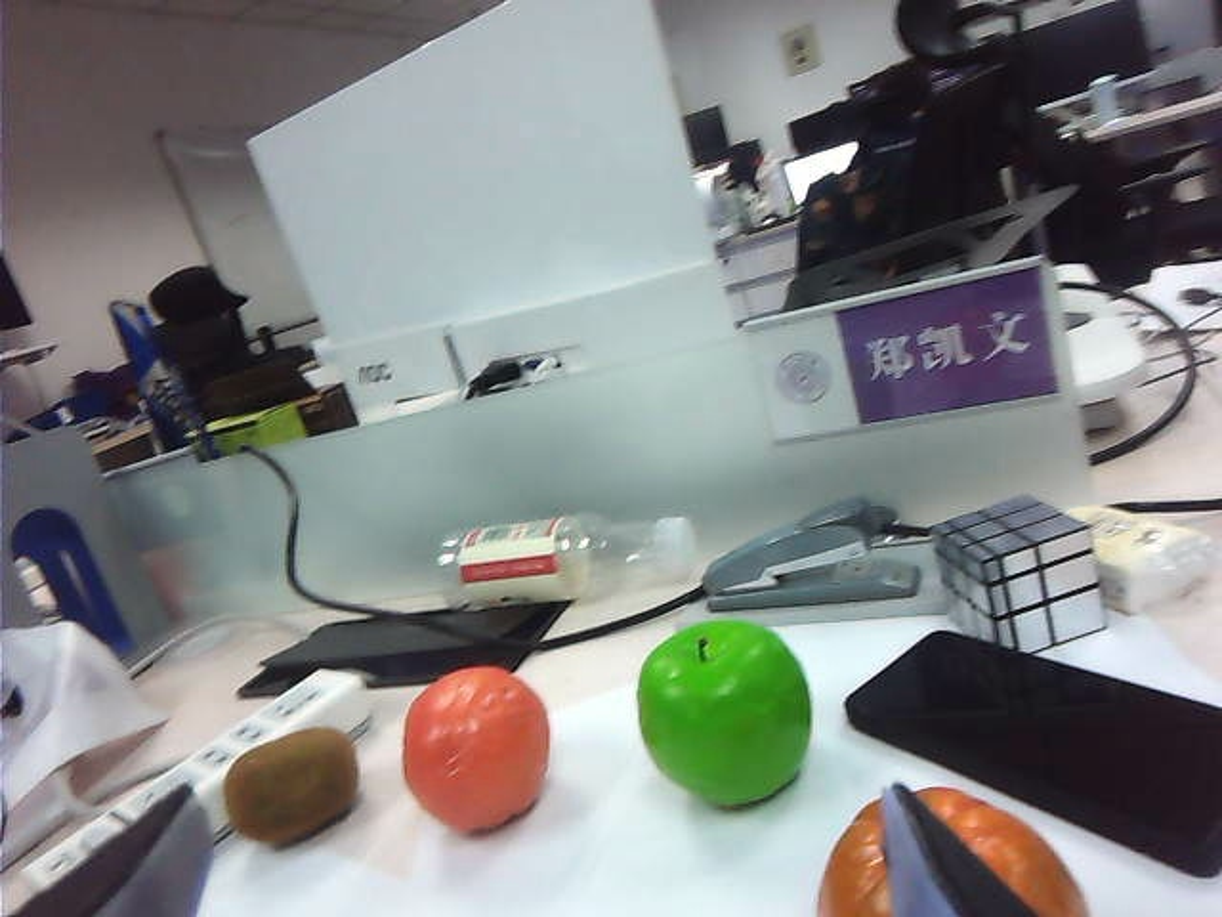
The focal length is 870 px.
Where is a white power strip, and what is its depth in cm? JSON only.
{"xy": [333, 698], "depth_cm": 56.2}
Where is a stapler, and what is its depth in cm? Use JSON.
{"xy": [812, 562], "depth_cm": 54.2}
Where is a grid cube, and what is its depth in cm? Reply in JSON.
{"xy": [1016, 562], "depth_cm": 42.5}
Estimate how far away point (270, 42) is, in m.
5.100
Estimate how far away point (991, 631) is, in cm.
43.9
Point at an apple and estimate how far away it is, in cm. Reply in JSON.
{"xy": [722, 698], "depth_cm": 37.1}
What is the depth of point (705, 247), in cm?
71.9
